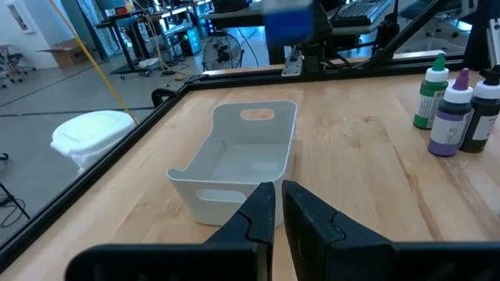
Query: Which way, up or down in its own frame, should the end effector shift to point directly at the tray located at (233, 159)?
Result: down
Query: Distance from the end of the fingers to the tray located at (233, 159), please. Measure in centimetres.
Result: around 33.6 centimetres
